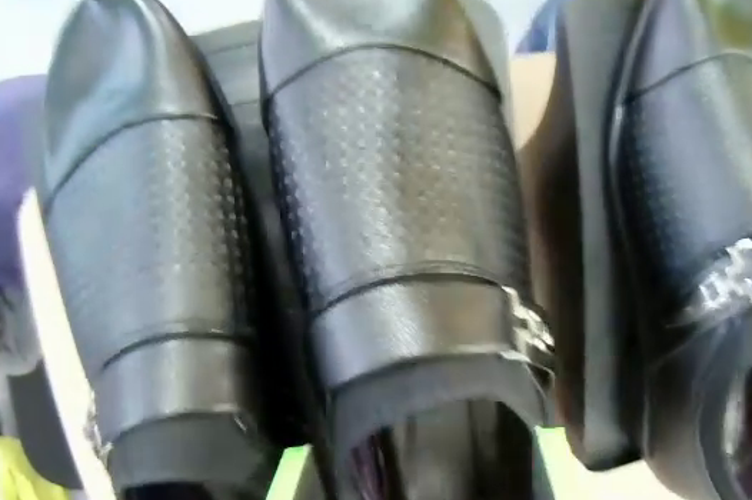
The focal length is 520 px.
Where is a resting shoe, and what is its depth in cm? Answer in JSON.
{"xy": [396, 180], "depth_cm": 14.2}
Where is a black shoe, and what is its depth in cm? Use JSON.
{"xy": [736, 260], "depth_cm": 16.5}
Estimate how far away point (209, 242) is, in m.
0.149
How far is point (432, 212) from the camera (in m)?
0.143
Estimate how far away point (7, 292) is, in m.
0.687
